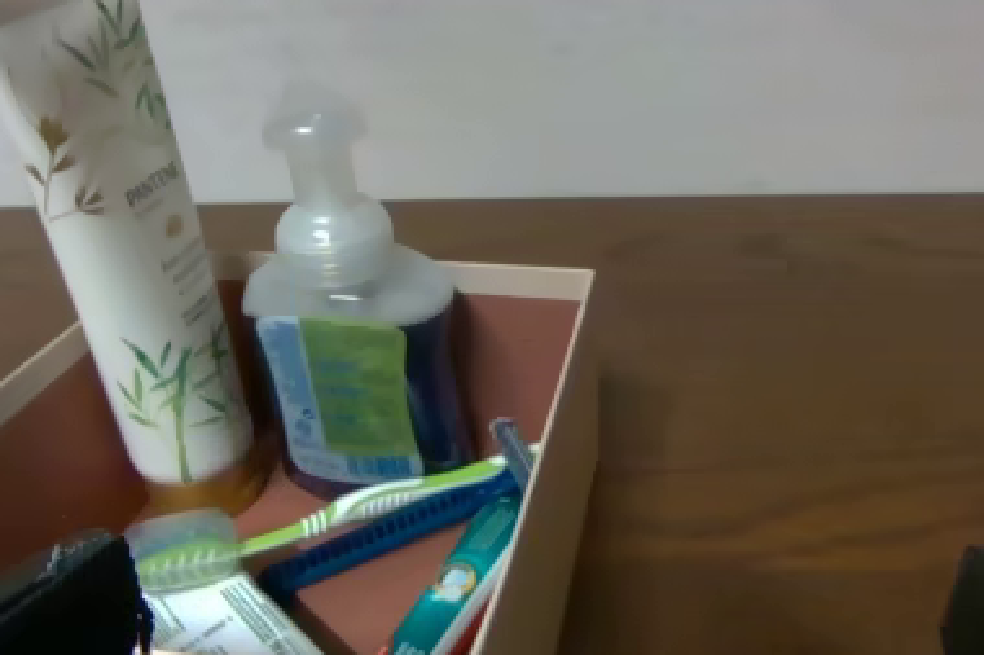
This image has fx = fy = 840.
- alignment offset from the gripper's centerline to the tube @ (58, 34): 14.8 cm left, 3.9 cm up.
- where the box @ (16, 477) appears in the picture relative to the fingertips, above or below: Above.
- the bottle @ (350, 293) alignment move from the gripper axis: 6.5 cm left, 4.9 cm down.
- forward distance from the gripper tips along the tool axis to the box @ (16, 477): 16.4 cm.
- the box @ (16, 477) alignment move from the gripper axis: 17.9 cm left, 10.4 cm down.
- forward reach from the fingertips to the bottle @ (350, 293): 19.8 cm.
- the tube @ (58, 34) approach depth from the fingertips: 19.7 cm.
